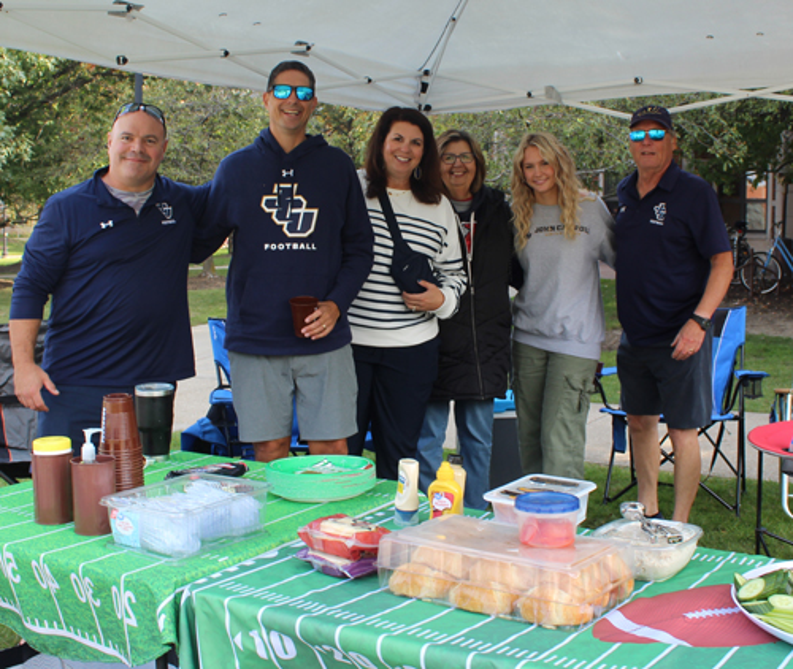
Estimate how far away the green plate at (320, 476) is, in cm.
222.9
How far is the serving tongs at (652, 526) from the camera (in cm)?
177.0
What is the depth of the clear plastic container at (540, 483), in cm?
190.5
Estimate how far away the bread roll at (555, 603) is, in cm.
144.0
